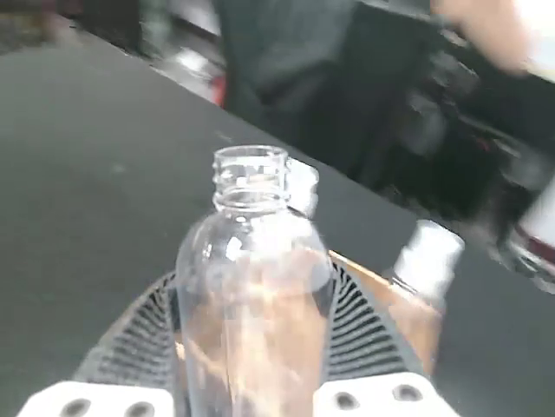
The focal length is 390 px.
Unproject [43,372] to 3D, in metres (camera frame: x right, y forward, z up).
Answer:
(-0.160, 0.276, -0.117)

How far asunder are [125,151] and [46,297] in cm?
19.8

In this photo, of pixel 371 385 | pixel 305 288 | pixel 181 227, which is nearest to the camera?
pixel 371 385

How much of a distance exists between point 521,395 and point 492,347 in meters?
0.04

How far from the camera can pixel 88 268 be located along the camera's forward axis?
34.0cm

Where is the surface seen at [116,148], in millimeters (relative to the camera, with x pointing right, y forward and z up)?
(-181, 459, 64)

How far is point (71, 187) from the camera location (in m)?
0.40

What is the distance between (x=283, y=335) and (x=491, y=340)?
0.34 metres

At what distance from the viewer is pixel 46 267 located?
1.094 feet

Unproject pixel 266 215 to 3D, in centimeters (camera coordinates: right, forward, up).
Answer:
(-0.2, 11.1, -0.3)

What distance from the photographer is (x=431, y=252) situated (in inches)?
10.68

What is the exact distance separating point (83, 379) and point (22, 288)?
0.952ft

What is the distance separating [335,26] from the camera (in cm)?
62.1

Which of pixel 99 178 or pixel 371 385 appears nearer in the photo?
pixel 371 385

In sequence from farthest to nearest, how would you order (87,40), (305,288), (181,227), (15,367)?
(87,40) > (181,227) > (15,367) > (305,288)

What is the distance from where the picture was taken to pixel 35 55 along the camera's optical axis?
0.58m

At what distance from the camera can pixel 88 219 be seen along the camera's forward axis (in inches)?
14.86

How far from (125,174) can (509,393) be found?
1.377 feet

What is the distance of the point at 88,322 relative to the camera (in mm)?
306

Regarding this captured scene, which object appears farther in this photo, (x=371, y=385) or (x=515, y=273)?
(x=515, y=273)

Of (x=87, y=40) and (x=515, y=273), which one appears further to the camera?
(x=87, y=40)

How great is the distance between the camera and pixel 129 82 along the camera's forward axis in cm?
56.8

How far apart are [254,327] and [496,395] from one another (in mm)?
318
